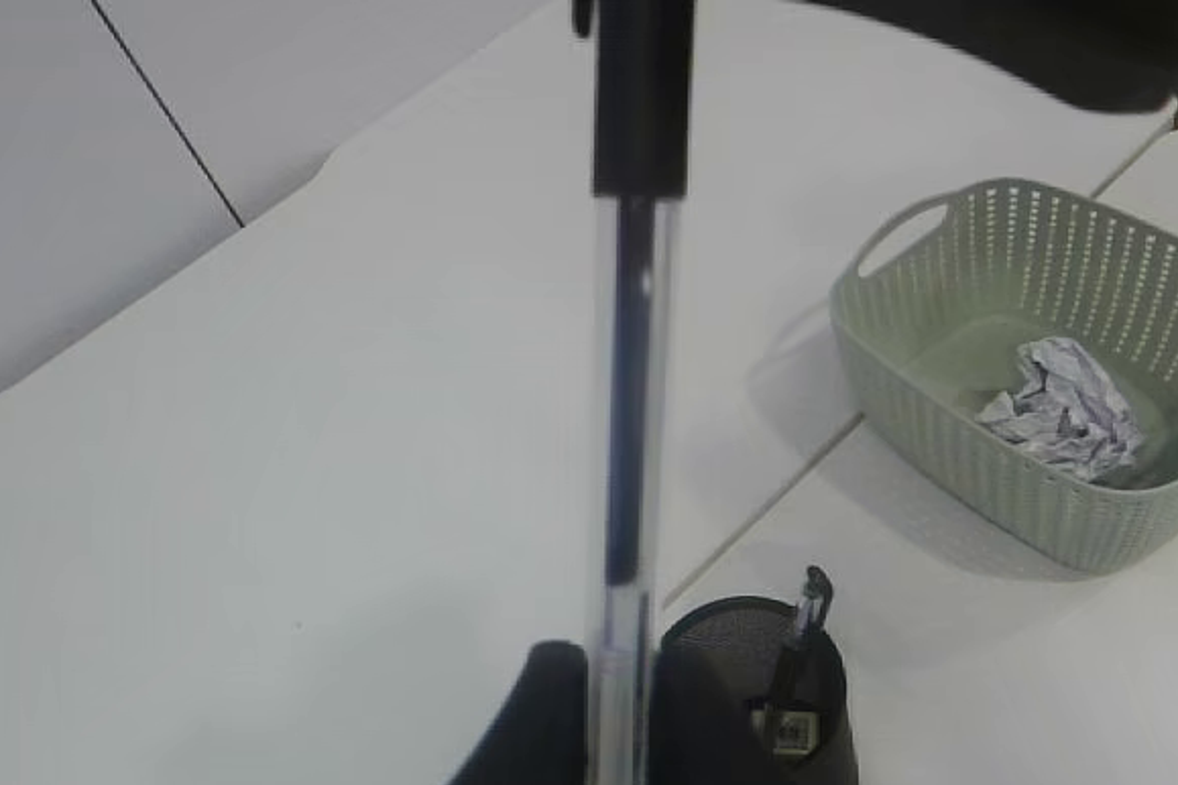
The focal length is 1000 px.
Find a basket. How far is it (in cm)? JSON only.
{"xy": [1028, 263], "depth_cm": 59.5}
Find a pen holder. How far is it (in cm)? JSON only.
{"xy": [737, 631], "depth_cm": 44.8}
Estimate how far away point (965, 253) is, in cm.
59.8
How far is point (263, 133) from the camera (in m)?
0.90
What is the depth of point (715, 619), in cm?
43.8
